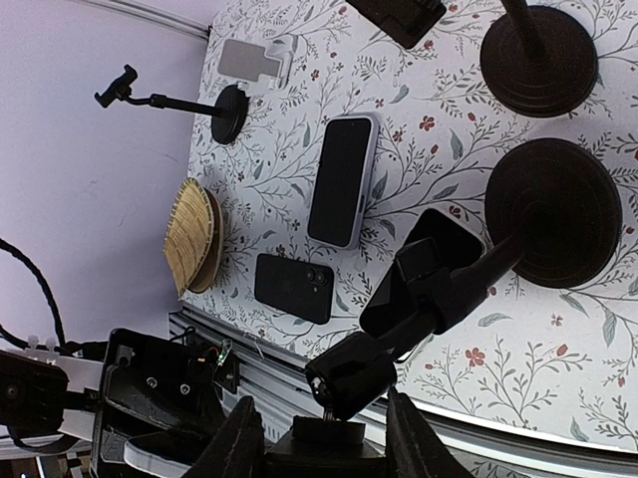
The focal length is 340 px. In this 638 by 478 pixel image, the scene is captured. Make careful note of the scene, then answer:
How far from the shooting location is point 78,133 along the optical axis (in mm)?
580

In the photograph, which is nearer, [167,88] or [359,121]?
[359,121]

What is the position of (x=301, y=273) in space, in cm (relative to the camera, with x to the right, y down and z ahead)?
(-2.3, 4.5, 42.2)

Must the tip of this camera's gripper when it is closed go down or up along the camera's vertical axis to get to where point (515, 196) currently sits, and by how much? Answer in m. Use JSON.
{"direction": "up", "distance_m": 0.082}

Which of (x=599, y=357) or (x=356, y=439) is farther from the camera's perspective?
(x=599, y=357)

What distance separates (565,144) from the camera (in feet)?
0.614

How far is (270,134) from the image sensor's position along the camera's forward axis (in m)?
0.493

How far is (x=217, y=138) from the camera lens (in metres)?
0.584

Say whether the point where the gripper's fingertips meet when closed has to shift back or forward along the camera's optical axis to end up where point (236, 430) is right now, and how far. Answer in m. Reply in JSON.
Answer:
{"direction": "back", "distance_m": 0.021}

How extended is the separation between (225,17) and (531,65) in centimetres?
69.5

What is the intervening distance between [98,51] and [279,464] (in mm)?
863

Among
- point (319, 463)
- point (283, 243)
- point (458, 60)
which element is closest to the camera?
point (319, 463)

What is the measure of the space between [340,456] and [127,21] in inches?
36.60

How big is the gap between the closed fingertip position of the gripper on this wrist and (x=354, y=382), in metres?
0.020

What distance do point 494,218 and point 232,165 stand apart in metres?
0.445

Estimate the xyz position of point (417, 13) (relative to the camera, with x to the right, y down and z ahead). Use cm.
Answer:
(10.4, -24.1, 30.1)

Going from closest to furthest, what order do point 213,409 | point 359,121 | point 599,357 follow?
point 213,409
point 599,357
point 359,121

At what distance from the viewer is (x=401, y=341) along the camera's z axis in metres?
0.124

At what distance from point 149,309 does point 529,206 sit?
774 millimetres

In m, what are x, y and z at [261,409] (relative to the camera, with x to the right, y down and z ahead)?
(-0.091, 0.269, 0.477)

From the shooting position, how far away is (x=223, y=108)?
56.4 centimetres

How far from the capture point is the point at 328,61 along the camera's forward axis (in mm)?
415

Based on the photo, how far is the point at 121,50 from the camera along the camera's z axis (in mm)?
624

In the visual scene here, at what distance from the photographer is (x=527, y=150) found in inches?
8.28

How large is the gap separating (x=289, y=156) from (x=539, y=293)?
0.351 metres

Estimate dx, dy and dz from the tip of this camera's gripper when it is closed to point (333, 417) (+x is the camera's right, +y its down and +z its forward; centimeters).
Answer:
(0.3, 1.4, 1.9)

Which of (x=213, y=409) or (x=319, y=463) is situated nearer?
(x=319, y=463)
